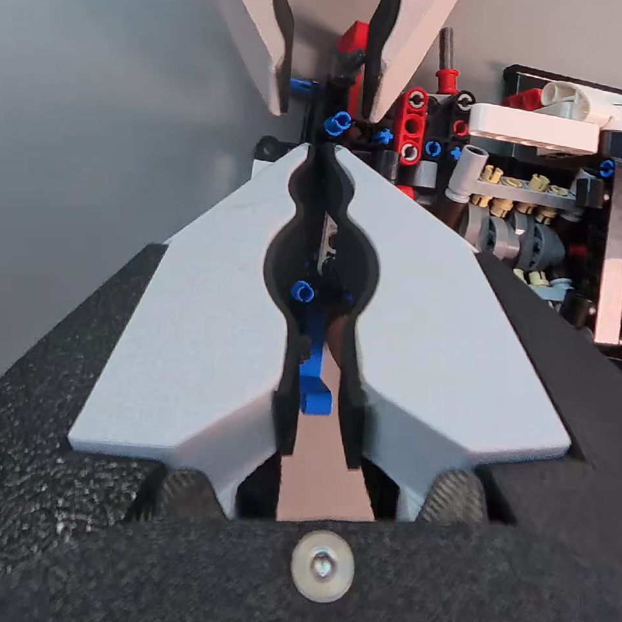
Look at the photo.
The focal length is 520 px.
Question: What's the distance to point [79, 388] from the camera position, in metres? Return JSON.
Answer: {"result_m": 0.075}

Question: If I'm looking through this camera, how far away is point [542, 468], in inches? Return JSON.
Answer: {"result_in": 2.6}

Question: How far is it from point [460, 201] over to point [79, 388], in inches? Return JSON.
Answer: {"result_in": 4.5}

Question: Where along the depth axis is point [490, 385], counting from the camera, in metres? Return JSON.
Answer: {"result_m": 0.074}

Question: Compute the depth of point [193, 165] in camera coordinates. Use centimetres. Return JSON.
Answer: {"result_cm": 16.3}

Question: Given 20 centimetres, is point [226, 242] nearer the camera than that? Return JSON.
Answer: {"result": true}

